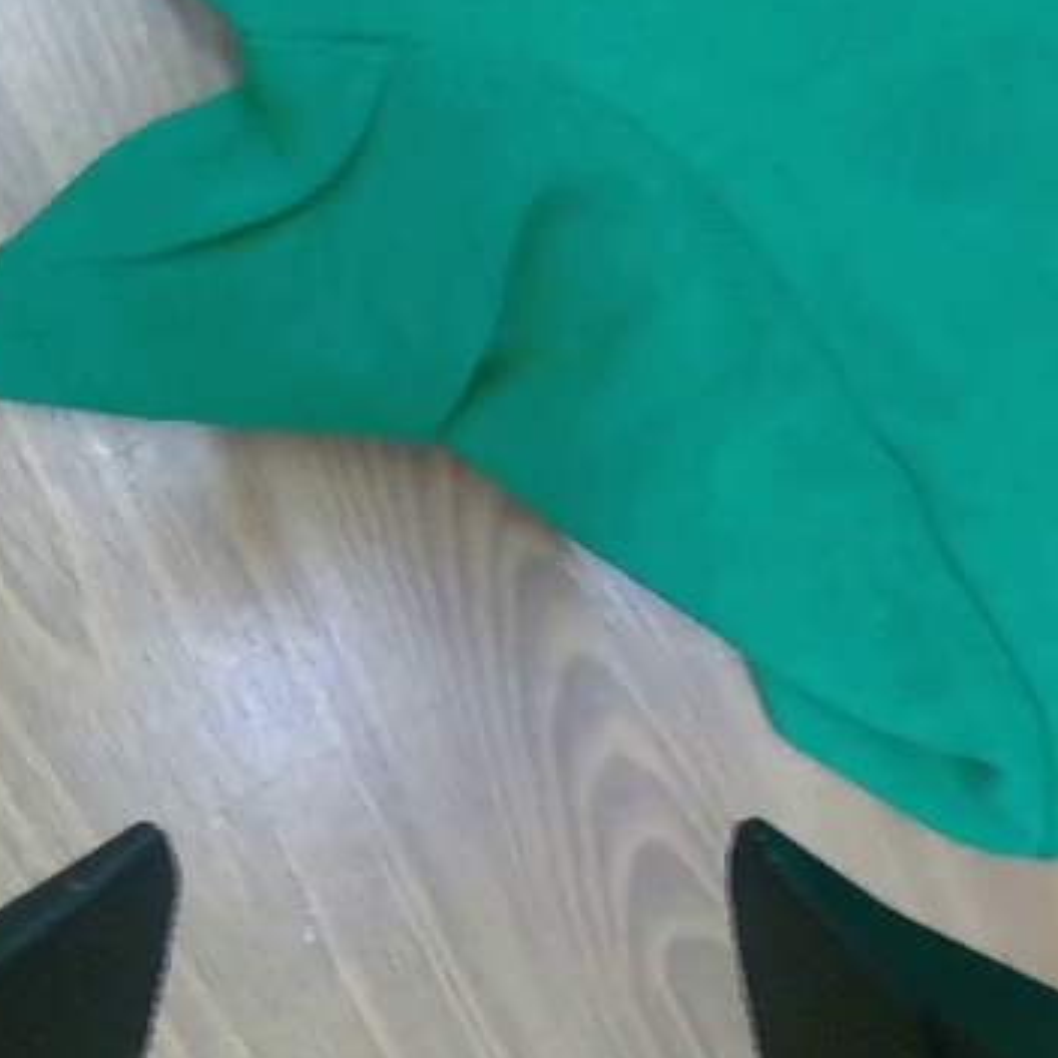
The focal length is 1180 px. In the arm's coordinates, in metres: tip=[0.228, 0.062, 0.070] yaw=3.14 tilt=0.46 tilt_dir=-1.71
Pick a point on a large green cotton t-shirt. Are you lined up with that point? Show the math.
Large green cotton t-shirt: at (969, 326)
Spot straight below the gripper: (432, 662)
Gap right in the image: about 0.085 m
Gap up in the image: about 0.054 m
Image right, in the arm's axes = (cos(yaw), sin(yaw)) = (cos(3.14), sin(3.14)) = (-1.000, 0.002)
Image up, in the arm's axes = (-sin(yaw), cos(yaw)) = (-0.002, -1.000)
Move = gap right * image right + gap up * image up = 0.085 * (-1.000, 0.002) + 0.054 * (-0.002, -1.000) = (-0.085, -0.054) m
Goal = tip + move = (0.228, 0.062) + (-0.085, -0.054) = (0.143, 0.008) m
Length of the move = sqrt((-0.085)^2 + (-0.054)^2) = 0.101 m
Lined up (within 0.02 m)? 0.101 >= 0.02, so no
